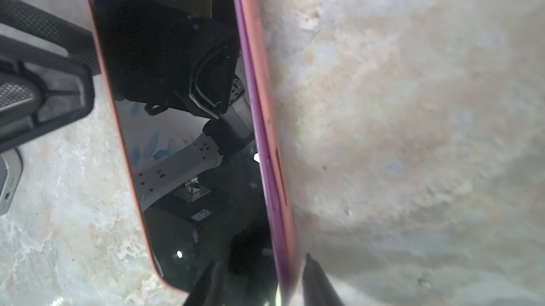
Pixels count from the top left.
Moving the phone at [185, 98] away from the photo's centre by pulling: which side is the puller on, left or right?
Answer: Left
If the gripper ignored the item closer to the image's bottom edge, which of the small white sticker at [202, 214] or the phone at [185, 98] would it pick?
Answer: The phone
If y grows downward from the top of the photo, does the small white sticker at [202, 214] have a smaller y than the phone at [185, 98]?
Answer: No
